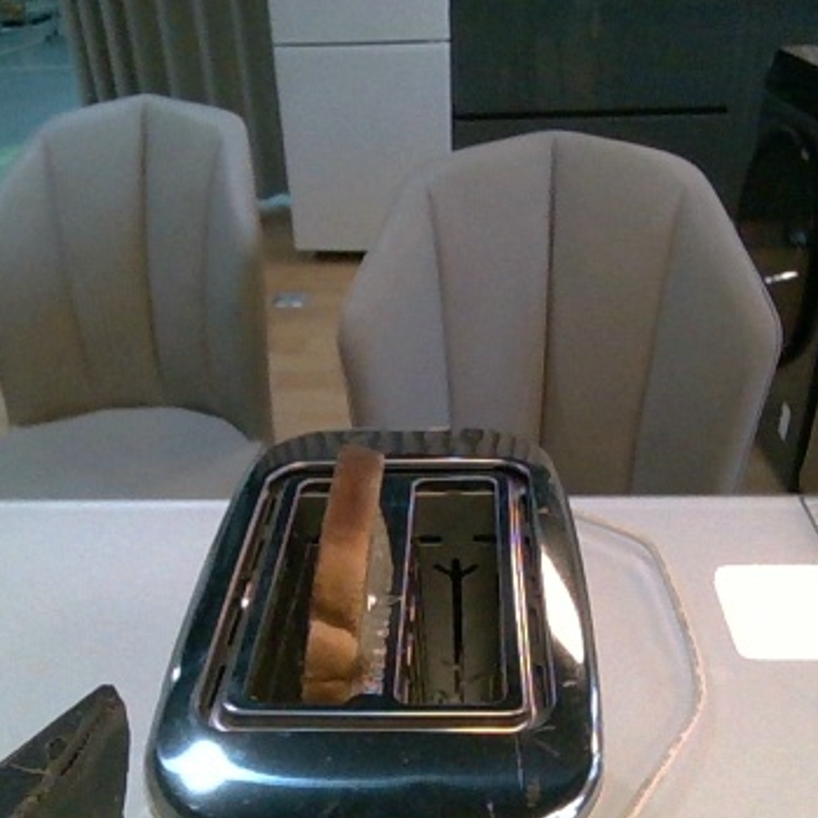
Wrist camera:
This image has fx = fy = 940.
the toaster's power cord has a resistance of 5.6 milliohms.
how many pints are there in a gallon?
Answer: there are 8 pints in a gallon.
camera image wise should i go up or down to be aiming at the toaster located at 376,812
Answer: down
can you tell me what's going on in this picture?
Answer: a shiny metal toaster with a slice of bread sticking out of one slot sits on a white table, with two padded chairs behind it.
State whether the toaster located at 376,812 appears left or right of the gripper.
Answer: left
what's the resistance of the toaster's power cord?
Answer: the power cord's resistance is 5.6 milliohms.
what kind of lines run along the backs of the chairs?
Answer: the chair backs have seams running up and down them.
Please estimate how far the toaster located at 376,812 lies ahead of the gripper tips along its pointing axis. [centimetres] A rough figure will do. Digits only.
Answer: 12
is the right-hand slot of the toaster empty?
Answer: yes, there's nothing in the right-hand slot.
